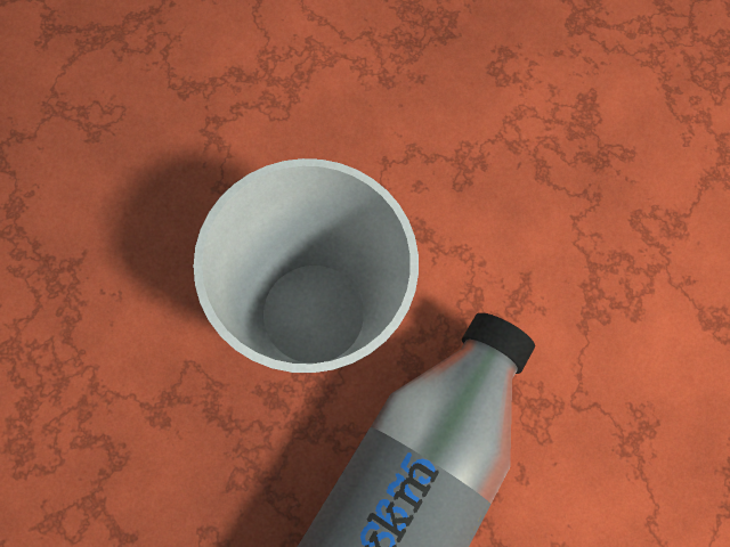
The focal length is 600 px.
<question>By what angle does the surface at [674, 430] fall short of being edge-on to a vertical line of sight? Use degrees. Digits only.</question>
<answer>90</answer>
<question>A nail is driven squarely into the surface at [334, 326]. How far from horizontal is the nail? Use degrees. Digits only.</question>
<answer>90</answer>
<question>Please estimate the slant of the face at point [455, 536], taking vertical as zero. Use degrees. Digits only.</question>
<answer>51</answer>
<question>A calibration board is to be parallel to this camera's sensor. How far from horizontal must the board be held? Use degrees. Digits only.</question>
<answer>16</answer>
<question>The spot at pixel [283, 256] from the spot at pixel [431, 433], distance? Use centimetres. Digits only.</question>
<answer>10.9</answer>
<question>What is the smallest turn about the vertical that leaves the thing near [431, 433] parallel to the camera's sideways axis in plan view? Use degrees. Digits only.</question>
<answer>58</answer>
